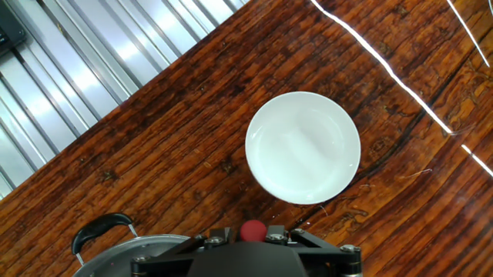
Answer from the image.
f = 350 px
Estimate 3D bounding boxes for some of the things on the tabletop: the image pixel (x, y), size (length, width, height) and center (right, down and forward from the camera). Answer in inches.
- white bowl: [302, 148]; [6.0, 5.9, 2.5]; [3.0, 0.7, 19.9] in

